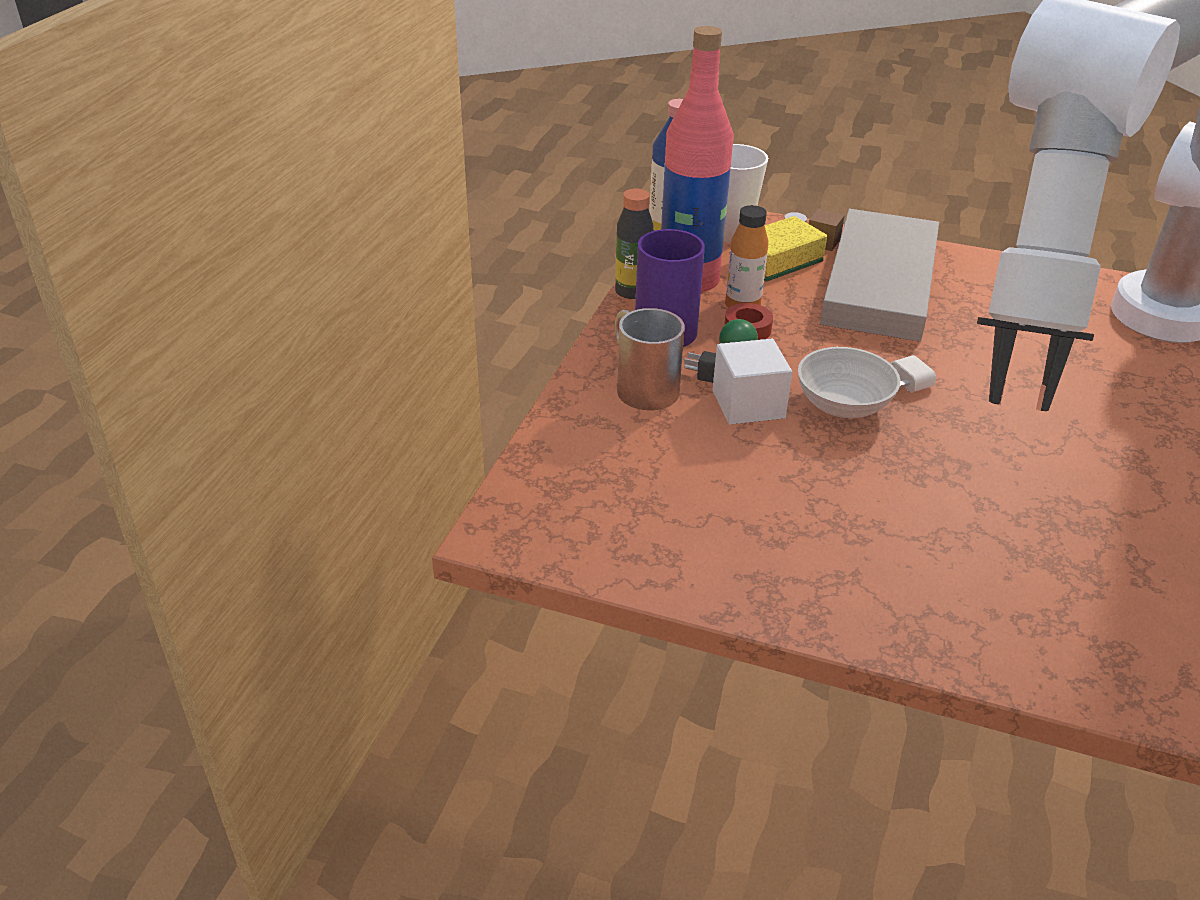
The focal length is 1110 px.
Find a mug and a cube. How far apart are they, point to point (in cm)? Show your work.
Mug: pixel (649, 362), depth: about 112.1 cm
Cube: pixel (751, 381), depth: about 111.0 cm
Difference in the image plane: about 10.4 cm
Depth difference = 112.1 - 111.0 = 1.1 cm
Straight-line distance = sqrt(difference in the image plane^2 + depth difference^2) = sqrt(10.4^2 + 1.1^2) = 10.5 cm
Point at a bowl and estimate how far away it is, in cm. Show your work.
Position in the image: (848, 381)
Edge pixels: (800, 382), (899, 382)
Span in pixels = 899 - 800 = 99 px
Real span: about 10.2 cm
Distance from the camera = focal length * real span / span in pixels = 1110 * 10.2 / 99 = 114.4 cm
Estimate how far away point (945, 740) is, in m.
1.830
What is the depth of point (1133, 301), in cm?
128.2
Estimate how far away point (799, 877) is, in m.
1.635
